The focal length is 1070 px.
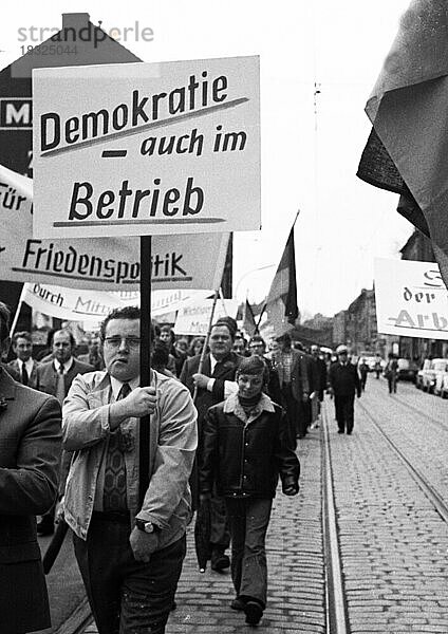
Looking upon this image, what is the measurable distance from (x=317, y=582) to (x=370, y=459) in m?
8.71

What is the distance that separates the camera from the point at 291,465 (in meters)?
6.95

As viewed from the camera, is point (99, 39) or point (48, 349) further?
point (99, 39)

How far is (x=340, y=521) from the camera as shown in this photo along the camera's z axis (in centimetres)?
1026

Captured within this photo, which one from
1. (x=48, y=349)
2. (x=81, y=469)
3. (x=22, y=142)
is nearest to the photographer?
(x=81, y=469)

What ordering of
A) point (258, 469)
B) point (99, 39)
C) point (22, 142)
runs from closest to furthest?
point (258, 469), point (22, 142), point (99, 39)

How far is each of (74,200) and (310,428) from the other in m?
19.3

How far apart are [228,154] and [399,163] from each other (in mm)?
1447

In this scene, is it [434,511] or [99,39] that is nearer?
[434,511]

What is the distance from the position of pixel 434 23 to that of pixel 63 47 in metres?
28.2

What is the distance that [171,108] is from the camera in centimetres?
459

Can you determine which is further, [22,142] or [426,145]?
[22,142]

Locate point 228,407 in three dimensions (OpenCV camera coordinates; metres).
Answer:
(0.03, 0.60, 7.11)

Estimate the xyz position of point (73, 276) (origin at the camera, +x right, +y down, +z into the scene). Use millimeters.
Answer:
(-1190, -321, 8422)

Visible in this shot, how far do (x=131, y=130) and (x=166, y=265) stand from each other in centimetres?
349

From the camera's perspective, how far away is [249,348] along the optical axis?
44.1 feet

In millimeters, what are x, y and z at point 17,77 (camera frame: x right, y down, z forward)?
(-5211, -6037, 26891)

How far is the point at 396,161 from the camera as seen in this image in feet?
10.6

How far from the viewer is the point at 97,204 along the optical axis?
15.0ft

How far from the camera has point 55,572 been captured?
7.89m

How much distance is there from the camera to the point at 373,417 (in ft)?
89.8

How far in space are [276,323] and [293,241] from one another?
3.49 feet

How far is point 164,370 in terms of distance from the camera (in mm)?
7395
